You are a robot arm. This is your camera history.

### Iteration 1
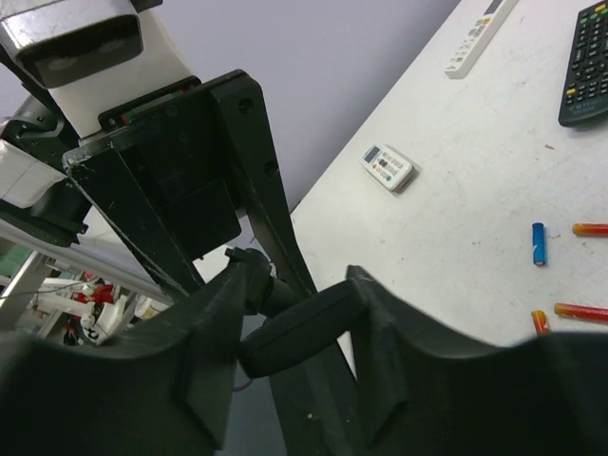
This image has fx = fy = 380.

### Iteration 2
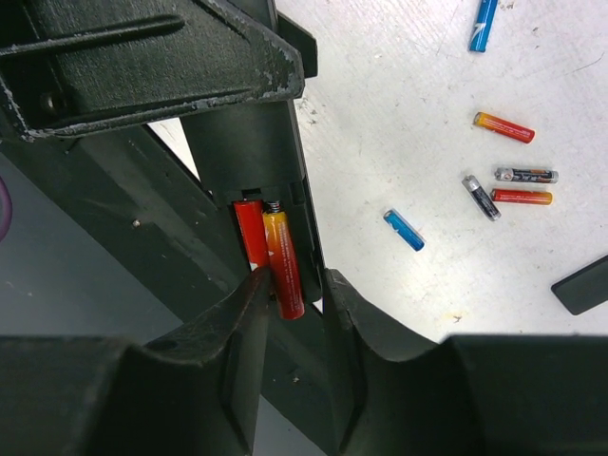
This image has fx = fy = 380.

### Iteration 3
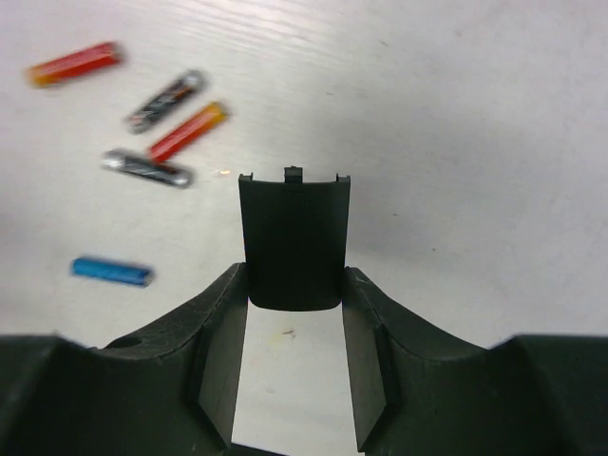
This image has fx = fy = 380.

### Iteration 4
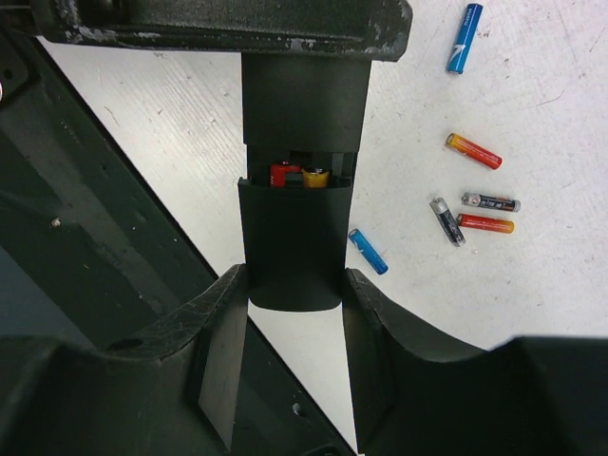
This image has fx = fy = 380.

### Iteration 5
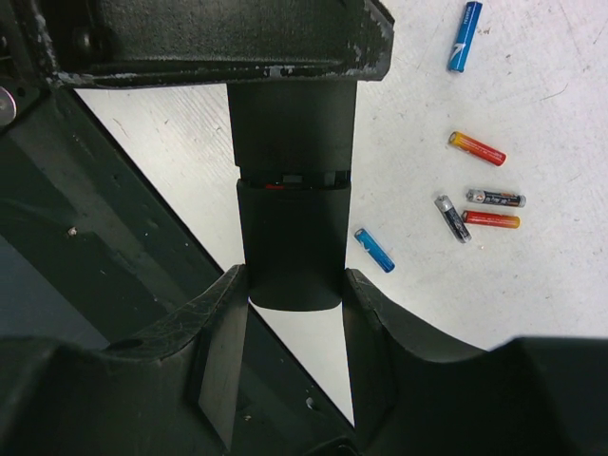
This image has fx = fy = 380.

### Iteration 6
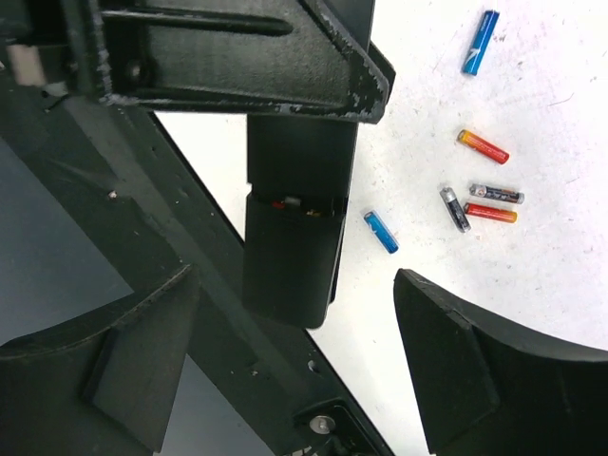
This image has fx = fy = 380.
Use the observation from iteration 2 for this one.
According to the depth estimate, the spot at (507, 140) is 28.4 centimeters from the camera.
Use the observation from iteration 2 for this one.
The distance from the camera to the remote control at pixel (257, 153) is 12.2 centimeters.
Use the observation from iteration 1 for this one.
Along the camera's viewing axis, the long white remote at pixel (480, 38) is 56.9 centimeters out.
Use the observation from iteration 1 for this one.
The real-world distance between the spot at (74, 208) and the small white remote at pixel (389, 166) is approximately 44.0 centimeters.
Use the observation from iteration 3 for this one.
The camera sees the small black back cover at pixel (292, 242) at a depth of 13.0 centimeters.
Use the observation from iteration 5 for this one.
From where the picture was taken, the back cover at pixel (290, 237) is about 13.0 centimeters away.
